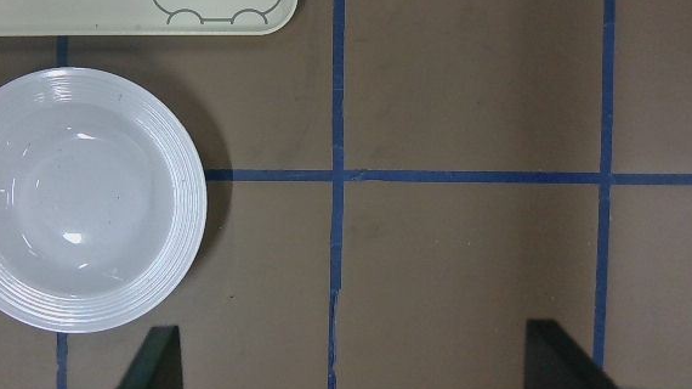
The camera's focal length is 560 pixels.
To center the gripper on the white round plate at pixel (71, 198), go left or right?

left

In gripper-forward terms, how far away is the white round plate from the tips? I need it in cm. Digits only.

33.7

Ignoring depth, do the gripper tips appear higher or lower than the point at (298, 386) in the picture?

higher

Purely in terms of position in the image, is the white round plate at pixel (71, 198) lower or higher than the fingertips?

higher

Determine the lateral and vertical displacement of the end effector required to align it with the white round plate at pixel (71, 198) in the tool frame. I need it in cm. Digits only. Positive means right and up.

(-22.2, -4.0)

